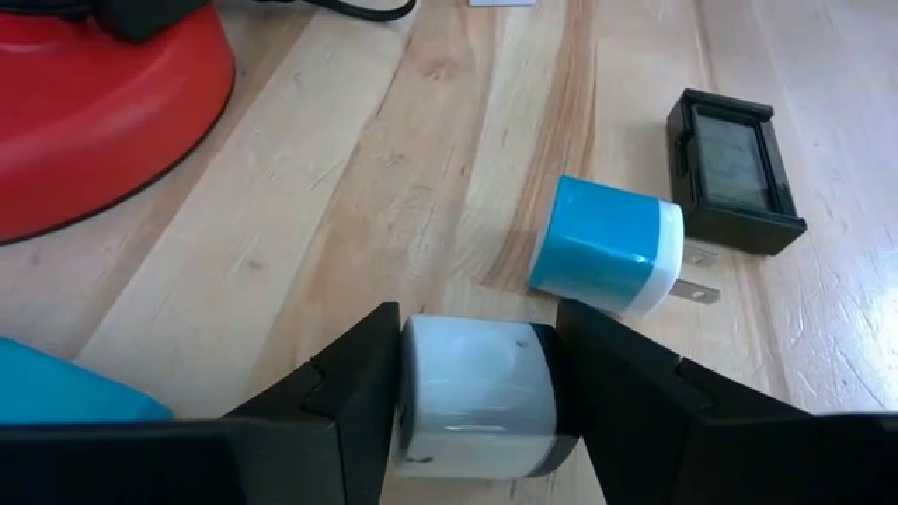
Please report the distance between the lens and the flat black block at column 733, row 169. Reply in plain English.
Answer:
The camera is 15.8 cm from the flat black block at column 733, row 169.
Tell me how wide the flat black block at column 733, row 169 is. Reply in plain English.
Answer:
Something like 4.0 cm.
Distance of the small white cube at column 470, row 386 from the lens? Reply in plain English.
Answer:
8.8 cm or so.
